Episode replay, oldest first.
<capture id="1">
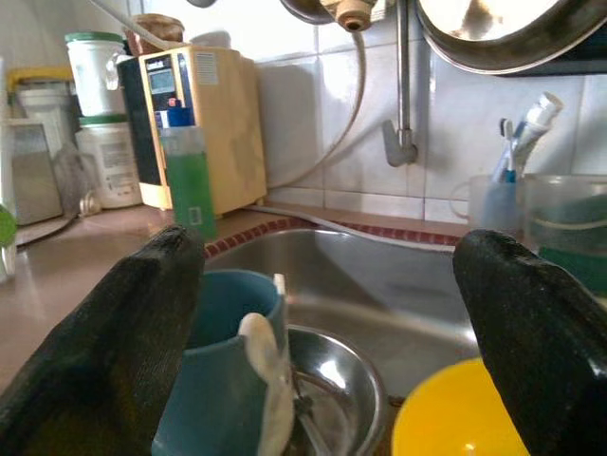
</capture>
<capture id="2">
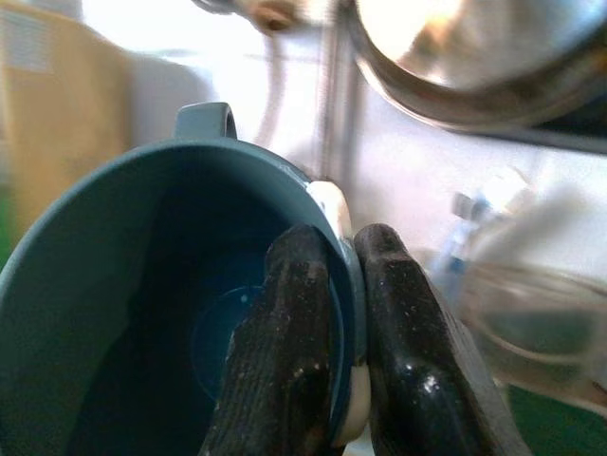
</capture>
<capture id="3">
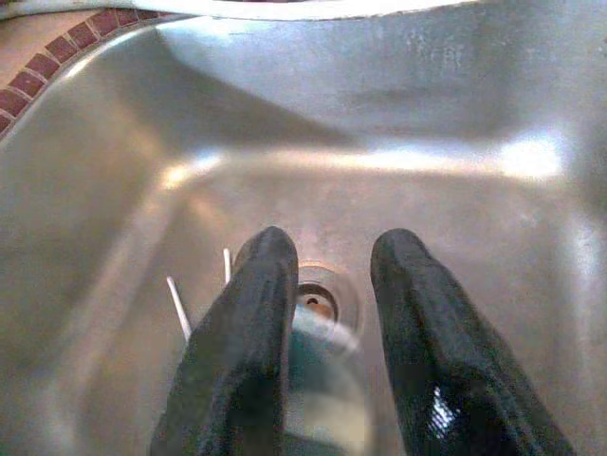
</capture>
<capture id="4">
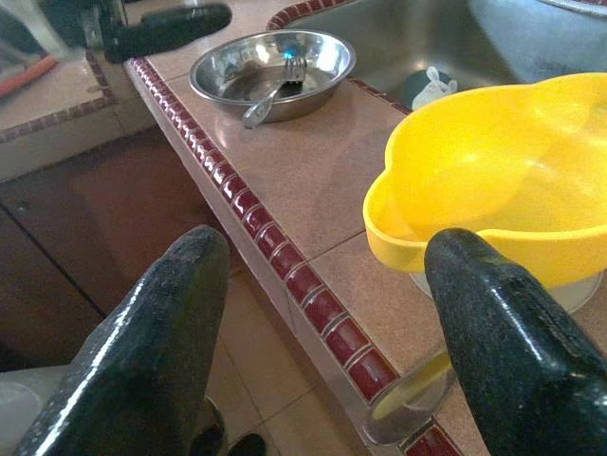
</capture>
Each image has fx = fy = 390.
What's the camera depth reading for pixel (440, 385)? Depth: 16.2 cm.
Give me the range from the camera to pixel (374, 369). Looks like 17.2 cm.
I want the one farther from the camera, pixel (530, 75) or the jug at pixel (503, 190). Farther: pixel (530, 75)
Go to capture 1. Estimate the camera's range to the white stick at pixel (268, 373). It's 17.8 cm away.
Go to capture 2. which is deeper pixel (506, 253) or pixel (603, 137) Pixel (506, 253) is the more distant one.
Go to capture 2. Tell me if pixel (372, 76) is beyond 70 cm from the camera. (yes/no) No
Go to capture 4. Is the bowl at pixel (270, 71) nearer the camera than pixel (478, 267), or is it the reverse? Pixel (478, 267) is in front.
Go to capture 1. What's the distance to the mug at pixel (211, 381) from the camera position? It's 16.2 cm away.
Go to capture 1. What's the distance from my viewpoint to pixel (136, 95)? Pixel (136, 95) sits about 68.9 cm away.
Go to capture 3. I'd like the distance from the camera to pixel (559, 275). It's 25.0 cm away.
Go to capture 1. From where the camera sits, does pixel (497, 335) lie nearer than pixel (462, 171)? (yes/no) Yes
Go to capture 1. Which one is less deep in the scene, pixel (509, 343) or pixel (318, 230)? The nearer one is pixel (509, 343).
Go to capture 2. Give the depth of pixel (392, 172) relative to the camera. I'd say 43.2 cm.
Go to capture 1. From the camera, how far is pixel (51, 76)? That's 90.6 cm.
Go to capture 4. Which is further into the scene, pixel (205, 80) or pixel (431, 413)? My answer is pixel (205, 80).
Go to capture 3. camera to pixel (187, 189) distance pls Estimated at 37.7 cm.
